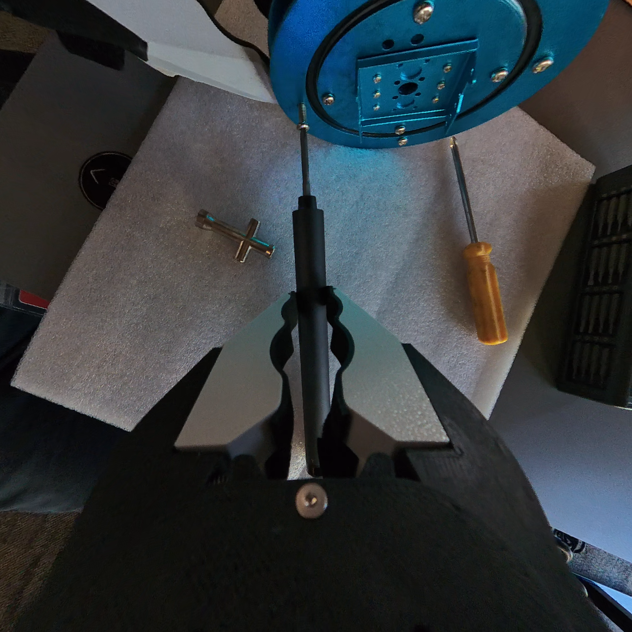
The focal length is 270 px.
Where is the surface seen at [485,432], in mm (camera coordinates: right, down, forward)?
(42, 29, 66)

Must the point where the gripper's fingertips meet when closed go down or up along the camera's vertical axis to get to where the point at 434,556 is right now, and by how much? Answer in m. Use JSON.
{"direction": "down", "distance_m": 0.052}

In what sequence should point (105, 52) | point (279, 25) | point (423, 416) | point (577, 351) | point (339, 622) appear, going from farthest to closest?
point (577, 351) > point (105, 52) > point (279, 25) > point (423, 416) > point (339, 622)

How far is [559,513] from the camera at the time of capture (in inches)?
8.32

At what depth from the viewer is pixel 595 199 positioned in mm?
205

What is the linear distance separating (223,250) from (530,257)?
22.1 centimetres

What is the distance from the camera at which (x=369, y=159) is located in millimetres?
175

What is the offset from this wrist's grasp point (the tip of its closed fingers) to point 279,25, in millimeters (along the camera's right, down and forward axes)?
(-11, -87, -62)

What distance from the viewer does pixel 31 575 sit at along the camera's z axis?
0.76 meters

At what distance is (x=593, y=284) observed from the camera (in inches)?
7.75

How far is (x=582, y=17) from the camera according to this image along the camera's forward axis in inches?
3.55

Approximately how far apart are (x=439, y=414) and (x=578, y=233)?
24.0 cm

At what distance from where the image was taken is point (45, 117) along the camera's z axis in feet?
0.48

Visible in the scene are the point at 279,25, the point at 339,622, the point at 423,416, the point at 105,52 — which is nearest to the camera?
the point at 339,622

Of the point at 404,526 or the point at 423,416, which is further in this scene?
the point at 423,416

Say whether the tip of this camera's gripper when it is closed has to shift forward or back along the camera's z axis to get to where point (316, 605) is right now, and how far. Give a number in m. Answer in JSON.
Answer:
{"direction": "back", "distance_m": 0.114}

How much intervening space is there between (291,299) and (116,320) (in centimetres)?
10.5

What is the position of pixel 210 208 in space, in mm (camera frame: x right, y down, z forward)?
(-63, -64, 158)

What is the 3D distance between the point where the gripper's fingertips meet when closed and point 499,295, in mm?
126

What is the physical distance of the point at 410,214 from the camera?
18.1 centimetres

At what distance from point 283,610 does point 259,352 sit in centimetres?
6.3

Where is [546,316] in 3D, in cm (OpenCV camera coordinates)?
(17.9, 0.0, 20.7)

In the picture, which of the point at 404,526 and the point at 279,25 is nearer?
the point at 404,526

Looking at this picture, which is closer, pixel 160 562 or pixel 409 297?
pixel 160 562

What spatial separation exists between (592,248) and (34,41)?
1349 mm

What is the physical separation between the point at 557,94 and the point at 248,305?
0.28 m

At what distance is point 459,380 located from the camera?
18.9 centimetres
